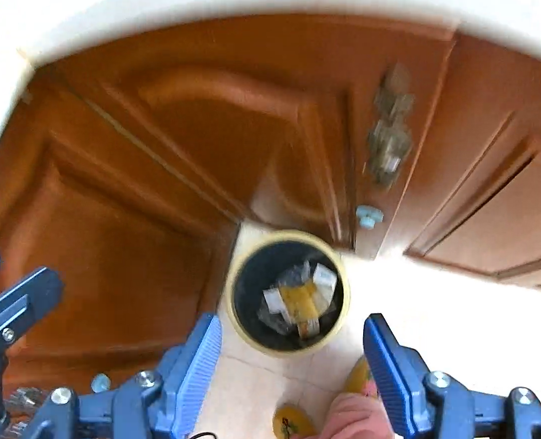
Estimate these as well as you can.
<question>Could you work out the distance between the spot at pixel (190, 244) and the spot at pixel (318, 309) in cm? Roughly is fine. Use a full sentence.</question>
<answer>The estimated distance from the spot at pixel (318, 309) to the spot at pixel (190, 244) is 32 centimeters.</answer>
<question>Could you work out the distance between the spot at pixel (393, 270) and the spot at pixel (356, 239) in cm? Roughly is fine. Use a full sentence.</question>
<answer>The estimated distance from the spot at pixel (356, 239) to the spot at pixel (393, 270) is 24 centimeters.</answer>
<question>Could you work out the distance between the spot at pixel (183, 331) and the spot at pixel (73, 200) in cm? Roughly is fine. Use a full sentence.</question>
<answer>The estimated distance from the spot at pixel (73, 200) to the spot at pixel (183, 331) is 43 centimeters.</answer>
